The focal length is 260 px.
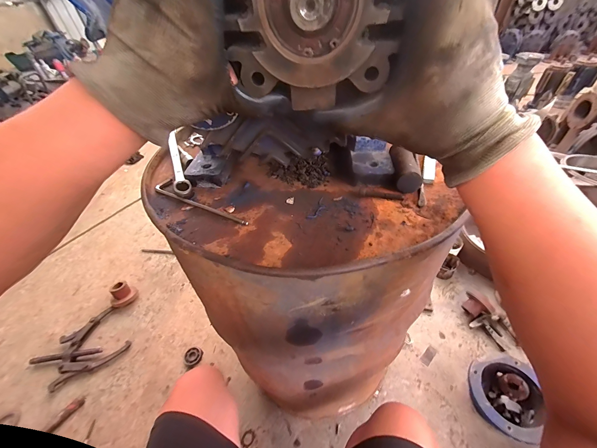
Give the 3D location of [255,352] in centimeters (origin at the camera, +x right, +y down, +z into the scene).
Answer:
(-8.6, 25.6, 51.0)

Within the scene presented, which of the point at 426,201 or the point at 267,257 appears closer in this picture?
the point at 267,257

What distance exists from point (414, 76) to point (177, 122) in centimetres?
18.7

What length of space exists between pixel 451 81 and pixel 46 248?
36.0 centimetres

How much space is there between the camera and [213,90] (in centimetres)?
20.4

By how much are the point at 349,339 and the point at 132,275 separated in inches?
56.17

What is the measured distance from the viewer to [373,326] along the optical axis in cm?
44.6

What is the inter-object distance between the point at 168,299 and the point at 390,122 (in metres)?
1.425

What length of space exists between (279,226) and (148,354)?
3.835 feet

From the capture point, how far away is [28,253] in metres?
0.220

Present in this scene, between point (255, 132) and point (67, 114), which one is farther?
point (255, 132)

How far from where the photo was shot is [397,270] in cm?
30.6

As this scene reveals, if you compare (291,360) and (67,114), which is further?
(291,360)

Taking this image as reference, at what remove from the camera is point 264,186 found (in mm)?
423

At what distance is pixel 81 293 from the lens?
1.436 m

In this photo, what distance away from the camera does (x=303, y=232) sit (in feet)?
1.118

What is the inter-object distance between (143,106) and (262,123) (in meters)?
0.122

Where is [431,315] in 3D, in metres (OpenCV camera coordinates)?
(0.612, 0.422, 1.186)

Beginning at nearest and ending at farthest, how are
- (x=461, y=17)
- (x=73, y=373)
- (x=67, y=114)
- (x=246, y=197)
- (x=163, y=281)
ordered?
(x=461, y=17)
(x=67, y=114)
(x=246, y=197)
(x=73, y=373)
(x=163, y=281)

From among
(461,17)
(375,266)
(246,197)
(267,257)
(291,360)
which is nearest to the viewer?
(461,17)

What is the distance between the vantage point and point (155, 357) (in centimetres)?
113.2

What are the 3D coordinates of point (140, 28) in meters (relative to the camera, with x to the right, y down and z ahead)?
(-0.106, -0.132, 0.173)

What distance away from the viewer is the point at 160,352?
114.2 cm
